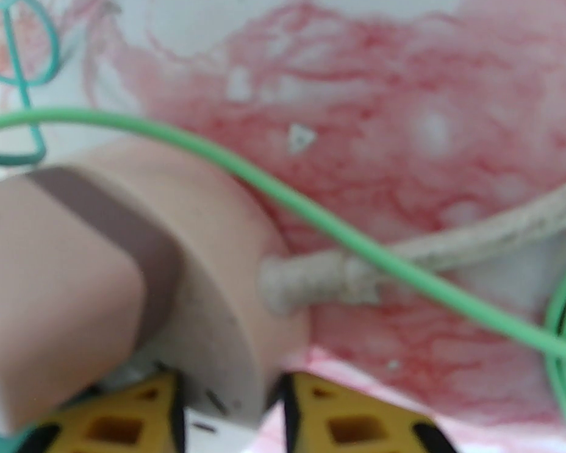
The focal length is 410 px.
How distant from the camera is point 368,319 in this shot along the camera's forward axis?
0.095 metres

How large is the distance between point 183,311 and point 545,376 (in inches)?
3.36

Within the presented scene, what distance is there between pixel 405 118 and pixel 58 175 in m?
0.071

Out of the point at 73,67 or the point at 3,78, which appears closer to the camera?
the point at 73,67

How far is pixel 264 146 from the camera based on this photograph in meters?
0.093

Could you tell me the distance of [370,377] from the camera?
10.1cm

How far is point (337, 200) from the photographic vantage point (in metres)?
0.088

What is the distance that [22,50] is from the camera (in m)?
0.141

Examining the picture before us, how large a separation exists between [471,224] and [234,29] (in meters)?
0.067

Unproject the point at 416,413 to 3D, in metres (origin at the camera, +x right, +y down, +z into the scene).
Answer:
(0.027, 0.037, 0.070)

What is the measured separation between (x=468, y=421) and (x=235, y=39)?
0.112 m

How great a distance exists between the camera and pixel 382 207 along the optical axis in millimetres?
83

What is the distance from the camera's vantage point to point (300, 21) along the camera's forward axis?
77 mm

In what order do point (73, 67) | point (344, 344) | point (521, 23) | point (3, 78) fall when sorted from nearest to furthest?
point (521, 23) → point (344, 344) → point (73, 67) → point (3, 78)

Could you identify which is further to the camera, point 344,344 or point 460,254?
point 344,344

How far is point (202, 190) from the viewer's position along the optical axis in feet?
0.287

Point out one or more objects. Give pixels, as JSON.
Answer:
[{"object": "thin green cable", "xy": [299, 209]}, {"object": "grubby white cord", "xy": [482, 233]}]

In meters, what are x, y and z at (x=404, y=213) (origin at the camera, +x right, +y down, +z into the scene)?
(0.025, -0.002, 0.081)
